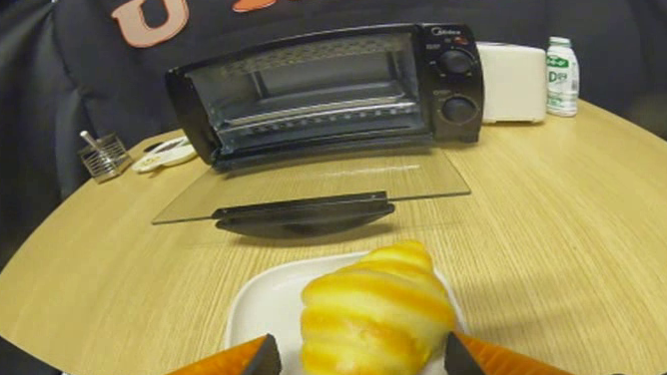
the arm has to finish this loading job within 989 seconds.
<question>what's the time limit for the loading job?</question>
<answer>the time limit is 989 seconds.</answer>
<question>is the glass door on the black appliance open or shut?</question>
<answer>it's open, folded down toward the front.</answer>
<question>Distance between the white box @ <512, 81> and the white plate @ <259, 308> please
Answer in cm. Use a full sentence.</question>
<answer>Taking depth into account, the white box @ <512, 81> and the white plate @ <259, 308> are 43.7 cm apart.</answer>
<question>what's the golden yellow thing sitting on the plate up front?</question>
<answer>a croissant-shaped bread roll</answer>
<question>How far back from the lens is the small white bottle @ <562, 76>? Answer in cm. Use a full sentence.</question>
<answer>From where the picture was taken, the small white bottle @ <562, 76> is about 41.2 cm away.</answer>
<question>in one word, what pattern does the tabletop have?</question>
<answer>woodgrain</answer>
